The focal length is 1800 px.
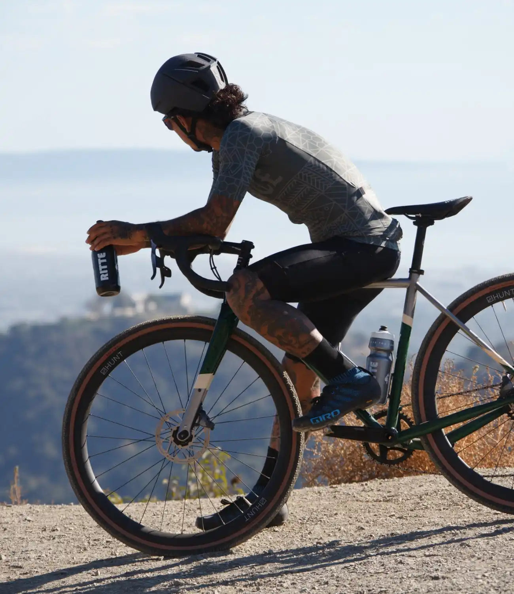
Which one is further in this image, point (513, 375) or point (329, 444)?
point (329, 444)

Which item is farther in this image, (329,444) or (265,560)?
(329,444)

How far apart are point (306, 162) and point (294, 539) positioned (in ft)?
6.48

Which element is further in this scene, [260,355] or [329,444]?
[329,444]

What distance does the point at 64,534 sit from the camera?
34.0ft

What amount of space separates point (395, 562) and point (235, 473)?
98.6 inches

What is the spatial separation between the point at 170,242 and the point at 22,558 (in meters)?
2.25

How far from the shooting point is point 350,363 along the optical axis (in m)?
8.11

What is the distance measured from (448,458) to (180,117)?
2.05 metres

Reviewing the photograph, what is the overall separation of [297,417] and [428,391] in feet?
2.77

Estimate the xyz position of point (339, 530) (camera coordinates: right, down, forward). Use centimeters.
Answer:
(42, 119, 920)

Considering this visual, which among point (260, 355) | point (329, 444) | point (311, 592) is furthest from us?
point (329, 444)

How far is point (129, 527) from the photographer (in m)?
8.39

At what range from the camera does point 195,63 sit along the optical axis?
825 centimetres

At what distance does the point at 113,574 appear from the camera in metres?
8.06

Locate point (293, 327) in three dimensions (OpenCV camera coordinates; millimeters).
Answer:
(160, 131, 7785)

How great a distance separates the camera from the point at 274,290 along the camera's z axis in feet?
25.7

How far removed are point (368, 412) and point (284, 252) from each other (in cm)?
123

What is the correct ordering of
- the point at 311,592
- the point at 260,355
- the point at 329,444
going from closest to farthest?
the point at 311,592
the point at 260,355
the point at 329,444

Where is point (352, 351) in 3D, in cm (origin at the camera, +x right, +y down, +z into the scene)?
(73, 42, 1379)

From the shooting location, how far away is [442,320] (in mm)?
8531

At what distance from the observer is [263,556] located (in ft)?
26.9

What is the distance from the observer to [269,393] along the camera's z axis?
8.42 meters
